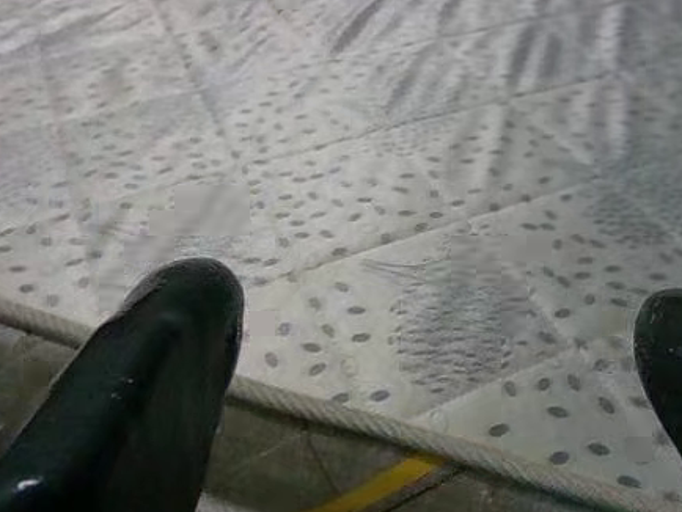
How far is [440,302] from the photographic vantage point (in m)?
0.305

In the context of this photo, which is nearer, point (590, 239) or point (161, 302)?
point (161, 302)

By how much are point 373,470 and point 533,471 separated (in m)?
0.065

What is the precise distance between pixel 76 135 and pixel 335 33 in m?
0.208

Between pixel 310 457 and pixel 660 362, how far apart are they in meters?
0.202

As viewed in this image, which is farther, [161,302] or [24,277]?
[24,277]

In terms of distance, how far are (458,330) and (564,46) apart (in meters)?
0.297

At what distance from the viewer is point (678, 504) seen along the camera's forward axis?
231 millimetres

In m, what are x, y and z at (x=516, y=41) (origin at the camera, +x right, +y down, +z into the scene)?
(0.137, -0.168, 0.487)

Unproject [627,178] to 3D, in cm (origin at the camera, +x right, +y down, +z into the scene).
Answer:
(17.1, -4.6, 36.5)

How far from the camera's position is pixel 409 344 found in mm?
290

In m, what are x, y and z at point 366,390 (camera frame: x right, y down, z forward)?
(0.012, 0.058, 0.274)

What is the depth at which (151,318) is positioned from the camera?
79 mm

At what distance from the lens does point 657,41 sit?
48.3 centimetres

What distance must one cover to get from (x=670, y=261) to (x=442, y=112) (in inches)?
7.00

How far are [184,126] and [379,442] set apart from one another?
10.06 inches

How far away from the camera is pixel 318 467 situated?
269 millimetres

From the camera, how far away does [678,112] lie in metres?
0.413

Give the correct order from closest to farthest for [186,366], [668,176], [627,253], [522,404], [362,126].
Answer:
1. [186,366]
2. [522,404]
3. [627,253]
4. [668,176]
5. [362,126]

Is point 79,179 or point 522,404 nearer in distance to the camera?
point 522,404

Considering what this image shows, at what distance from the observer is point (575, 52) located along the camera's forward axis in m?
0.473

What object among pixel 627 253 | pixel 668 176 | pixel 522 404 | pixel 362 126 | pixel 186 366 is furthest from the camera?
pixel 362 126

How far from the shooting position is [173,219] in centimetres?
36.0
